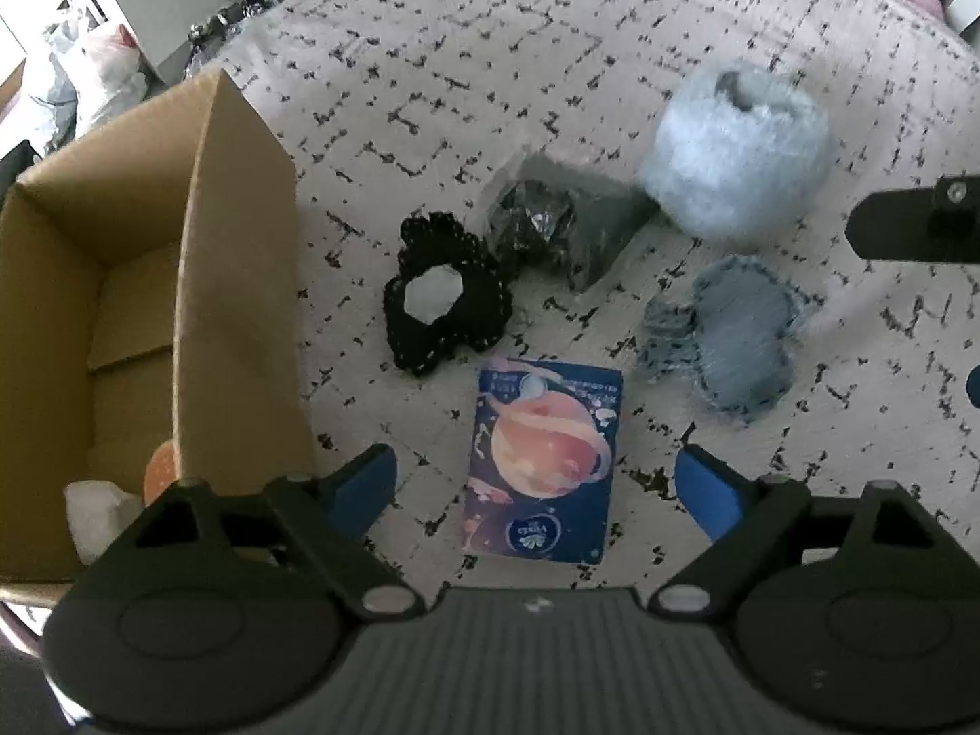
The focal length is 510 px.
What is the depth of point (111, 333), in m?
0.211
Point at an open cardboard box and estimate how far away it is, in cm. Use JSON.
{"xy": [217, 257], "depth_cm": 14.3}
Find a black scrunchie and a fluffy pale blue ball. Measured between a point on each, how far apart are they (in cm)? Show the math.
Black scrunchie: at (444, 300), depth ~ 20.5 cm
Fluffy pale blue ball: at (742, 160), depth ~ 17.7 cm
Offset in the image plane ~ 12.9 cm
Depth offset = 20.5 - 17.7 = 2.8 cm
Total distance = sqrt(offset in the image plane**2 + depth offset**2) = sqrt(12.9**2 + 2.8**2) = 13.2 cm
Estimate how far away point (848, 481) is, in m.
0.184
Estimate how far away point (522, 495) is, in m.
0.169
